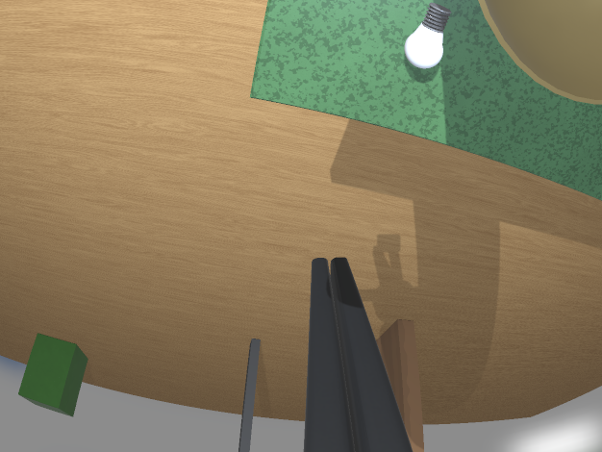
**How far forward along the gripper's axis does the bulb sit relative to the gripper's fingertips?**
129 millimeters

**how far do the fingers have to go forward to get to the surface at (x=340, y=75)**
164 millimeters

**am i left of the bulb
Answer yes or no.**
yes

**depth from camera for the surface at (x=400, y=21)**
197 millimeters

**Is the closest approach of the TCP's axis to the surface at (x=400, y=21) within 40 millimeters? Answer yes or no.**
no

**Please say if the surface at (x=340, y=75) is on the left or right of the tool.**
right

